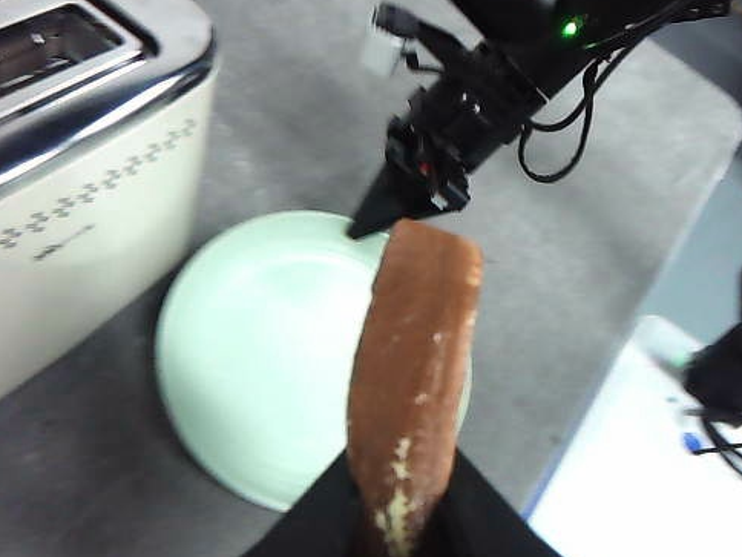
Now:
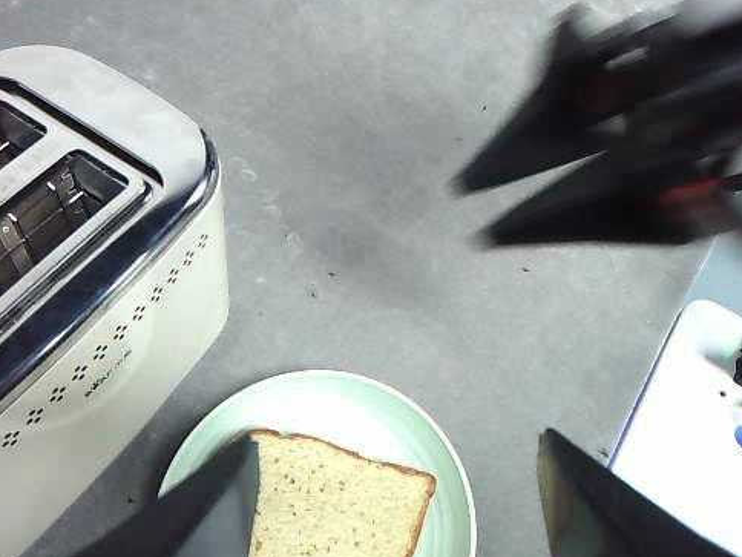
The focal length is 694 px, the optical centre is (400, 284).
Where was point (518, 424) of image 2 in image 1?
[474, 402]
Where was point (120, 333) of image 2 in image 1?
[88, 195]
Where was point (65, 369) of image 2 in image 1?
[24, 207]
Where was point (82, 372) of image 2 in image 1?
[40, 222]
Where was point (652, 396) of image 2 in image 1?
[605, 394]
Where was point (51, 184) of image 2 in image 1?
[37, 36]
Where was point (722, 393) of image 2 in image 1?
[672, 399]
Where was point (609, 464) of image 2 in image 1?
[561, 451]
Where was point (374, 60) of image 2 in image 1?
[359, 54]
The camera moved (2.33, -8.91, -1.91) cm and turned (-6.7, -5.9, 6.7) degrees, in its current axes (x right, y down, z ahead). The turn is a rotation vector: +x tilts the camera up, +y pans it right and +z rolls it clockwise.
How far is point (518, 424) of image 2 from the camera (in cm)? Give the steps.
Match in image 1: (474, 402)
Lens distortion: small
Corrected for the turn = (474, 402) rotated by (6.7, 5.9, -6.7) degrees = (555, 308)
Parallax in y = 308 - 424 = -116 px
Pixels from centre = 308 - 284 = 24 px
Depth = (focal length * move down - pixels from centre * move ahead) / parallax = (694 * (-8.91) - 24 * (-1.91)) / (-116) = (-6183.54 - (-45.84)) / (-116) = -6137.7 / (-116) = 52.9 cm
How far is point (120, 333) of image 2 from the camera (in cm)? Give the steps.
Match in image 1: (88, 195)
Lens distortion: small
Corrected for the turn = (88, 195) rotated by (6.7, 5.9, -6.7) degrees = (153, 149)
Parallax in y = 149 - 333 = -184 px
Pixels from centre = 149 - 284 = -135 px
Depth = (focal length * move down - pixels from centre * move ahead) / parallax = (694 * (-8.91) - (-135) * (-1.91)) / (-184) = (-6183.54 - 257.85) / (-184) = -6441.39 / (-184) = 35.0 cm
